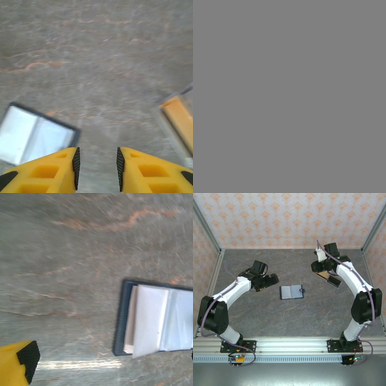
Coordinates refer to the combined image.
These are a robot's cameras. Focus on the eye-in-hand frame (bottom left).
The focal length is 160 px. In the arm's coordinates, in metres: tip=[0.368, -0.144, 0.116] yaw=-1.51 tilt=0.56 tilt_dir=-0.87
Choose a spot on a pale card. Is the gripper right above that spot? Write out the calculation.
Pale card: pixel (149, 317)
Where the gripper would land: (76, 310)
Gap right in the picture ~ 0.098 m
Gap up in the picture ~ -0.021 m
Picture right, in the arm's axes = (cos(yaw), sin(yaw)) = (cos(-1.51), sin(-1.51)) = (0.061, -0.998)
Picture up, in the arm's axes = (-sin(yaw), cos(yaw)) = (0.998, 0.061)
Move = gap right * picture right + gap up * picture up = 0.098 * (0.061, -0.998) + (-0.021) * (0.998, 0.061) = (-0.015, -0.099) m
Goal = tip + move = (0.368, -0.144) + (-0.015, -0.099) = (0.353, -0.243) m
Distance to move = sqrt((-0.015)**2 + (-0.099)**2) = 0.100 m
Lined up (within 0.02 m)? 0.100 >= 0.02, so no
